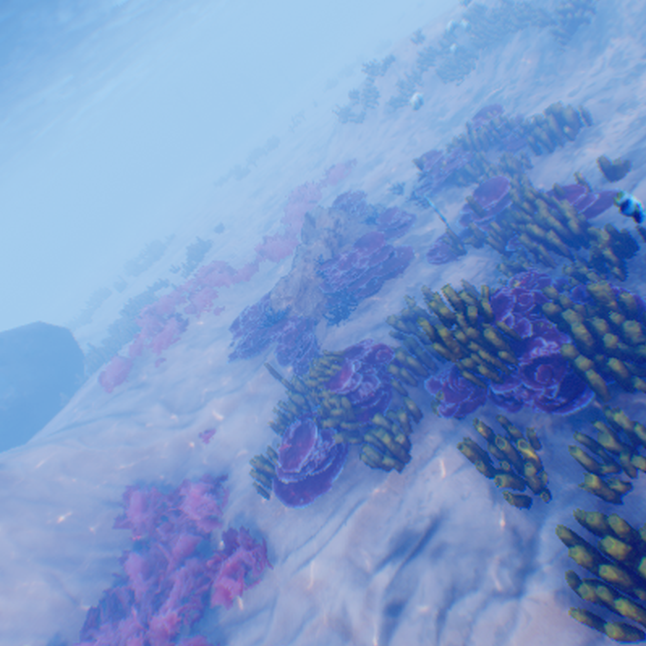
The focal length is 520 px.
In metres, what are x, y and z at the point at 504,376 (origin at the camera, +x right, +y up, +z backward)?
(2.49, -0.71, -7.35)

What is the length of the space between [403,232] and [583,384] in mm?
8215

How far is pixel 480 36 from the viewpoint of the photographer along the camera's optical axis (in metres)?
18.6

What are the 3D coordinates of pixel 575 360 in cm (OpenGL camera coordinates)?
(303, -42, -642)

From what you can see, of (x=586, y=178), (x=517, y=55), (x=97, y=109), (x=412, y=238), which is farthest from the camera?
(x=97, y=109)

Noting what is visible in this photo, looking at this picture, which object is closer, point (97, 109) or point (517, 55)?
point (517, 55)

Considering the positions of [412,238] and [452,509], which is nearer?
[452,509]

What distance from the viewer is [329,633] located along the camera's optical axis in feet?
24.0

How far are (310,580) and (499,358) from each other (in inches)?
173

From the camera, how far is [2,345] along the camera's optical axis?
70.2 feet

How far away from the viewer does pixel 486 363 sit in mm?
6988

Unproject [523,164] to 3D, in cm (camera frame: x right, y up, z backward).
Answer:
(480, 386, -1245)

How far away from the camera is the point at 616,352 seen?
6.40 m

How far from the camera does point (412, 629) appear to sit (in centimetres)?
664

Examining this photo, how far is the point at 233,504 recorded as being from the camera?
10.7m

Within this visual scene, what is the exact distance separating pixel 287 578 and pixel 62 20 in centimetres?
2622

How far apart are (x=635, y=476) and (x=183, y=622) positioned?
764 cm

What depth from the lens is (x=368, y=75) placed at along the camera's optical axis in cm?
2426

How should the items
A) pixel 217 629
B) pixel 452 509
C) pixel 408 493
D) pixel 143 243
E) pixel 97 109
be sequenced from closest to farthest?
1. pixel 452 509
2. pixel 408 493
3. pixel 217 629
4. pixel 143 243
5. pixel 97 109

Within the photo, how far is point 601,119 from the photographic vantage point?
39.8ft

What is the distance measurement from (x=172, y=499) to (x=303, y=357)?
14.0 ft

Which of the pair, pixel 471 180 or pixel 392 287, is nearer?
pixel 392 287

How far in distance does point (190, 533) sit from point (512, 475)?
258 inches
